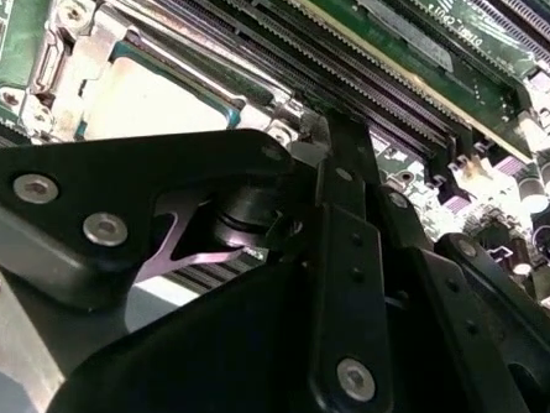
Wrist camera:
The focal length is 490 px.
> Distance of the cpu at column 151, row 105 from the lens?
15.6 cm
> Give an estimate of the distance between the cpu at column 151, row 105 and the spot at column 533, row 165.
12.3 cm
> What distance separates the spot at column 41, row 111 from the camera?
17.0 cm
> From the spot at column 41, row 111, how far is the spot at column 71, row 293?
11.6 cm
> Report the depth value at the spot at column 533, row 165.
15.1 cm
